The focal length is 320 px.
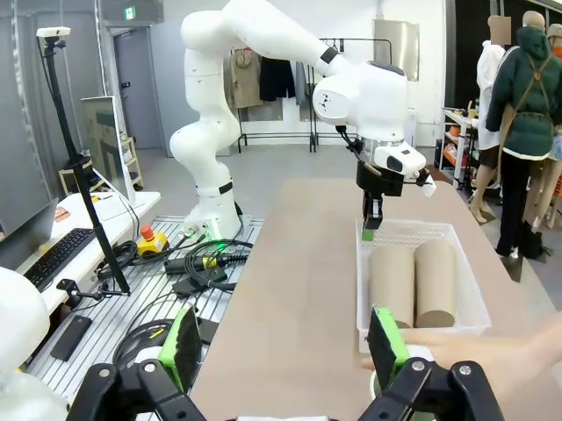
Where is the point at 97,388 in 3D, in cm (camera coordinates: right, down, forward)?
(-5.5, 5.1, 7.5)

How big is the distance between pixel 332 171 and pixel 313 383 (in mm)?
3014

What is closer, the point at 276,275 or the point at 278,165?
the point at 276,275

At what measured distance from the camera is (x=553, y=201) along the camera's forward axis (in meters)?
2.146

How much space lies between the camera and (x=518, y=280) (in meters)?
1.702

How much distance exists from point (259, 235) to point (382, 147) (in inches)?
15.55

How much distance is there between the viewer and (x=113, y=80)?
151.55 inches

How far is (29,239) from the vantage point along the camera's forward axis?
846 millimetres

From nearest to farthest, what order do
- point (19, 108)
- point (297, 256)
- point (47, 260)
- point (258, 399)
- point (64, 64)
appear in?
1. point (258, 399)
2. point (297, 256)
3. point (47, 260)
4. point (19, 108)
5. point (64, 64)

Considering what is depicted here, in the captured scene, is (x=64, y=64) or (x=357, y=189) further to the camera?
(x=64, y=64)

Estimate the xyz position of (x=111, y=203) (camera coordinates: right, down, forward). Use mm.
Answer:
(-727, -76, 1233)

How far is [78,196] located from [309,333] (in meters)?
1.350

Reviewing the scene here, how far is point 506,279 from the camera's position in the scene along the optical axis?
0.558m

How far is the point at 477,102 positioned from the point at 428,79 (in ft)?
3.142

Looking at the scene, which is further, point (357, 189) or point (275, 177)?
point (275, 177)

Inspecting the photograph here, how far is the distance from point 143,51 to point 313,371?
5.041 meters

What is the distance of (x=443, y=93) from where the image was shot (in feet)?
11.795

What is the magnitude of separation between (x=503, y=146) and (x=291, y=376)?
186.3 cm

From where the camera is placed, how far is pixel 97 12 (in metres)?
2.592

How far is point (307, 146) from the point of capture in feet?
13.512

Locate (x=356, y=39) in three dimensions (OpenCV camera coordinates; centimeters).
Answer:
(93.6, -226.0, 346.7)

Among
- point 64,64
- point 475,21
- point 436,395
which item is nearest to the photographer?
point 436,395

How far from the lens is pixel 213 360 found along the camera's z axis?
472mm
